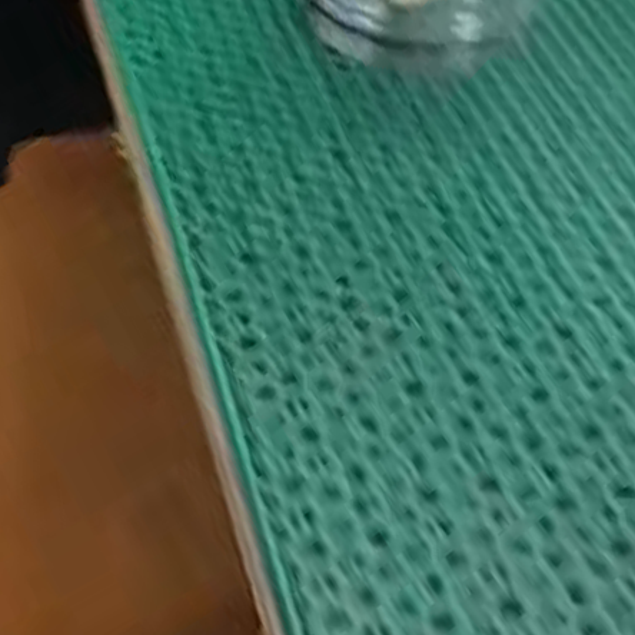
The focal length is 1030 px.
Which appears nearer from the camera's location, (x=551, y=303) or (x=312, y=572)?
(x=312, y=572)

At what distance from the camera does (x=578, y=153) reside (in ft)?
1.501

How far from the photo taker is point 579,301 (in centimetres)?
40.4

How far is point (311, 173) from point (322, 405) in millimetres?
119

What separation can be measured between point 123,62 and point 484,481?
25.8 cm

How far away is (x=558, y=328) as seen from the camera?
394 millimetres

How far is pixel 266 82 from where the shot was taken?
477 millimetres

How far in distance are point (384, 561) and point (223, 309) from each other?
0.372 feet

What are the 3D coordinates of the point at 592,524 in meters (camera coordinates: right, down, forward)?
(0.086, 0.065, 0.339)

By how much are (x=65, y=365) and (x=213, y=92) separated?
611 millimetres

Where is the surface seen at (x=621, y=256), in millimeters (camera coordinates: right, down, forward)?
(117, -24, 419)

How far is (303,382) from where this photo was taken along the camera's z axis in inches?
14.31

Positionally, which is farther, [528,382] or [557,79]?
[557,79]

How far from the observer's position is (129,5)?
20.29 inches

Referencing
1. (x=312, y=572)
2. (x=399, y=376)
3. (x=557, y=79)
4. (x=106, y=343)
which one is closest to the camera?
(x=312, y=572)

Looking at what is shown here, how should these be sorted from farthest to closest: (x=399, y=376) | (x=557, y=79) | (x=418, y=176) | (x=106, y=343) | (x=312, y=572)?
1. (x=106, y=343)
2. (x=557, y=79)
3. (x=418, y=176)
4. (x=399, y=376)
5. (x=312, y=572)

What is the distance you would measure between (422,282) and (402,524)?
106 mm

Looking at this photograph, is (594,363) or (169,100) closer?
(594,363)

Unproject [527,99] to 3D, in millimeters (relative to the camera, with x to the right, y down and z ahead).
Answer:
(94, -99, 478)

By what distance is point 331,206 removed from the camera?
1.384 ft

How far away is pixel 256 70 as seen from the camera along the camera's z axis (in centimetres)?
48.4

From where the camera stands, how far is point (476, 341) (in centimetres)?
38.6

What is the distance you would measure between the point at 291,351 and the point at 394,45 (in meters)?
0.199
